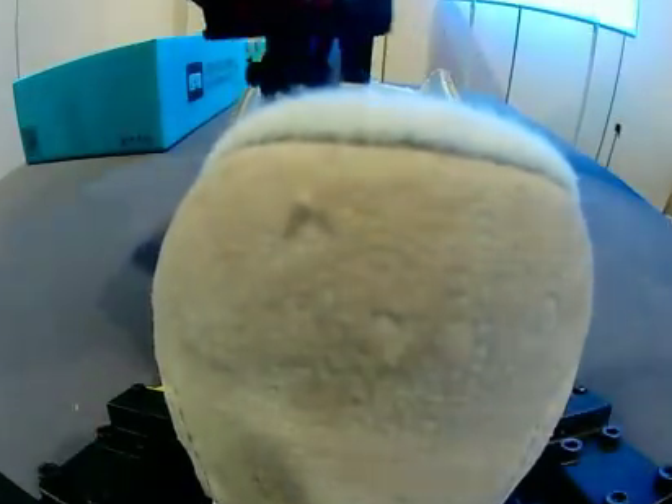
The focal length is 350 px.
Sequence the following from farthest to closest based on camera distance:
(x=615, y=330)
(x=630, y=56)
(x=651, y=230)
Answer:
(x=630, y=56) > (x=651, y=230) > (x=615, y=330)

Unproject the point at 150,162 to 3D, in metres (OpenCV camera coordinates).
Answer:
(-0.215, -0.100, 0.348)

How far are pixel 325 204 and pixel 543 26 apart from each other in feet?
7.663

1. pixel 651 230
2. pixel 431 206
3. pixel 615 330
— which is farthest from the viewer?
pixel 651 230

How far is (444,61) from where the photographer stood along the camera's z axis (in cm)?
183.5

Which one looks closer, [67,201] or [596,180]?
[67,201]

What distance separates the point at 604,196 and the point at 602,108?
2.173m

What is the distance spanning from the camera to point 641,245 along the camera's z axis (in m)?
0.236

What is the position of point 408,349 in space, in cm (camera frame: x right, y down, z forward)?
(0.9, 1.3, 4.3)

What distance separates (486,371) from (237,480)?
0.047 metres

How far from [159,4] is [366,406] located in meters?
2.994

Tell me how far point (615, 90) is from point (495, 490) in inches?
103.21

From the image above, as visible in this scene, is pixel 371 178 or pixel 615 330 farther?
pixel 615 330

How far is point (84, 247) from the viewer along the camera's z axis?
213 mm

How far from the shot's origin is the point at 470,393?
0.144 ft

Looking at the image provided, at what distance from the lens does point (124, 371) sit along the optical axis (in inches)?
5.31

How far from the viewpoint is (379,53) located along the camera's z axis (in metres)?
1.933

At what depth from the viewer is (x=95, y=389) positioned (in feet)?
0.404

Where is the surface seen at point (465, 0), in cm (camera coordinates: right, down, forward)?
(68.2, -137.0, 141.4)

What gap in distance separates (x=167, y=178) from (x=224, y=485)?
1.049ft

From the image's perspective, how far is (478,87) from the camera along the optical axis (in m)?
1.858

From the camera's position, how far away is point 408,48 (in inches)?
73.17

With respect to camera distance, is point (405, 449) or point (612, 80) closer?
point (405, 449)
